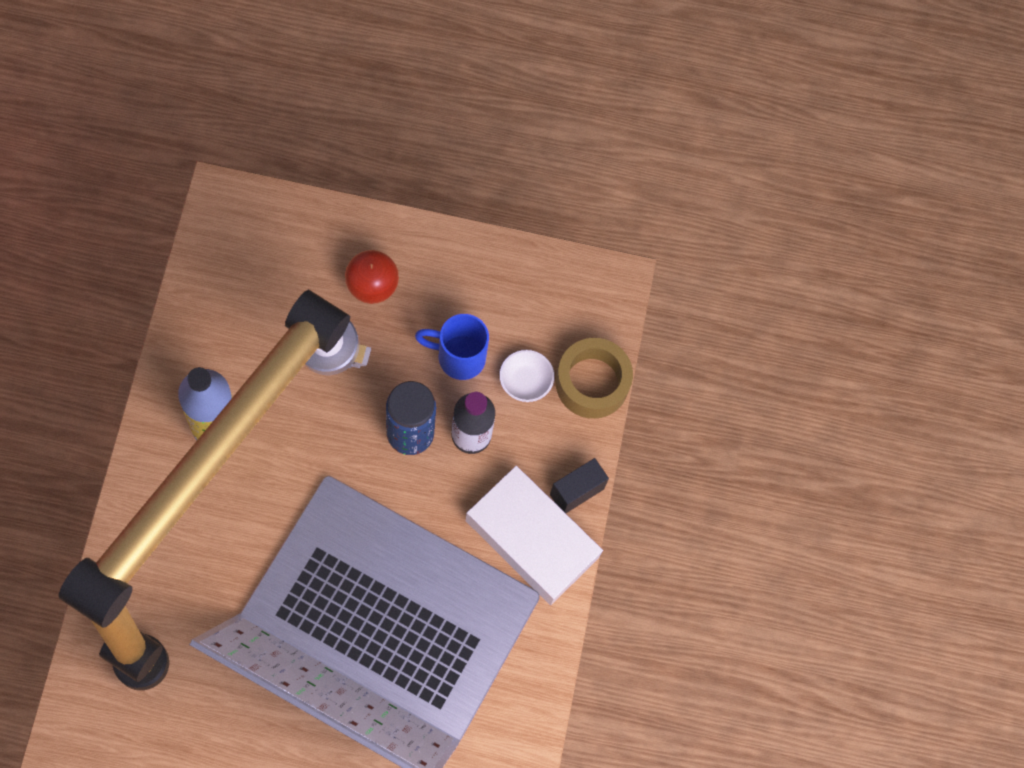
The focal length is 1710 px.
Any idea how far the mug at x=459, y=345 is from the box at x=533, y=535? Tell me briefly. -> approx 0.32 metres
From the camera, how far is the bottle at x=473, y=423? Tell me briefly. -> 2.35 metres from the camera.
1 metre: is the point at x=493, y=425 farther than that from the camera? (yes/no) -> Yes
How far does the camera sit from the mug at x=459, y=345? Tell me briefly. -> About 2.51 metres from the camera.
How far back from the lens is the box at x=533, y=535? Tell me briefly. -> About 2.38 metres.
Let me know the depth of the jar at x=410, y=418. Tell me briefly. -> Looks like 2.32 metres.
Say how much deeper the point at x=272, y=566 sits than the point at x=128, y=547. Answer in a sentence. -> The point at x=272, y=566 is farther by 0.45 metres.
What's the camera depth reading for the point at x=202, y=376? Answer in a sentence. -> The depth is 2.25 metres.
